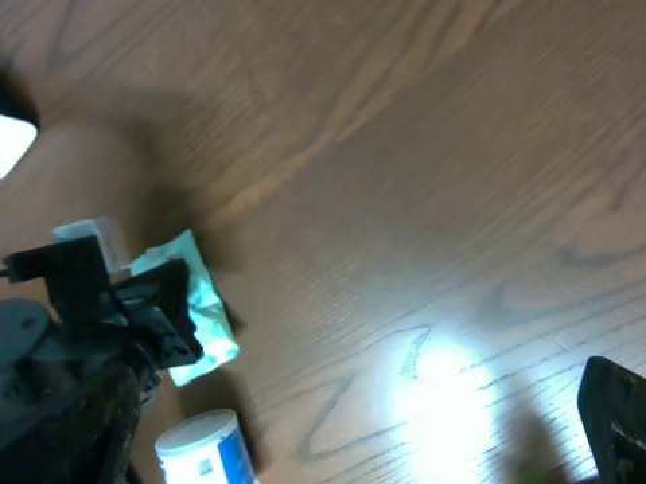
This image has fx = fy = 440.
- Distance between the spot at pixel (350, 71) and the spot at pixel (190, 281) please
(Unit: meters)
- It's about 0.240 m.
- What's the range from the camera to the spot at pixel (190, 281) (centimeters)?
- 42.0 cm.
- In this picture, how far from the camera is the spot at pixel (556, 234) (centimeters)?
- Depth: 34.2 cm.
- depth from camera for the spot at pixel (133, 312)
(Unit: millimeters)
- The camera is 322 mm from the spot at pixel (133, 312).
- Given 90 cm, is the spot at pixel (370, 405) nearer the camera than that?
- Yes.
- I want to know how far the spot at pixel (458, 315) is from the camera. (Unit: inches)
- The spot at pixel (458, 315) sits about 14.7 in away.
